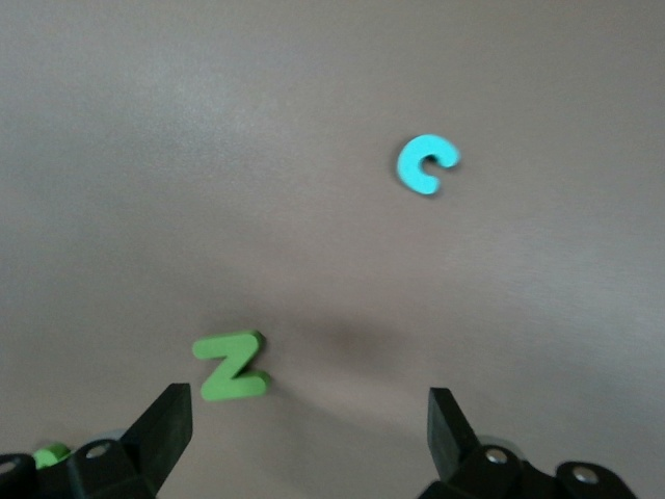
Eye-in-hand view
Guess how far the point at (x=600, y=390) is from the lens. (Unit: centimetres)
I'd say 18.4 centimetres.
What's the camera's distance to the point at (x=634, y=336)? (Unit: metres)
That's 0.181 metres.
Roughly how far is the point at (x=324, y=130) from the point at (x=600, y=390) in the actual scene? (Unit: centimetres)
Roughly 17.4 centimetres in a straight line.
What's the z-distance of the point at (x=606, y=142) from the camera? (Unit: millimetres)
The point at (x=606, y=142) sits about 176 millimetres away.
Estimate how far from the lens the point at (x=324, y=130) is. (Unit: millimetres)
About 185 millimetres.
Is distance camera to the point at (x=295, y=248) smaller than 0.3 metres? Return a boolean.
true
